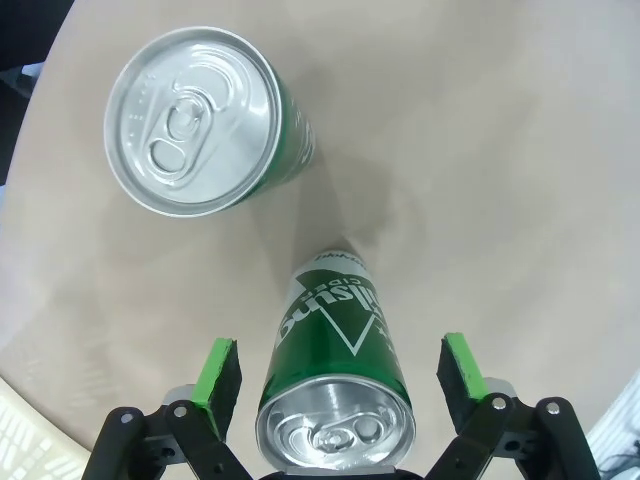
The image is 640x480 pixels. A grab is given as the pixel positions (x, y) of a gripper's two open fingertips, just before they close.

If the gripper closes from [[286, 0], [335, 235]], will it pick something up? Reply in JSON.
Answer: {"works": false, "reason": "slips"}

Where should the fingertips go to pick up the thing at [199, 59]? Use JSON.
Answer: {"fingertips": [[190, 233], [247, 24]]}

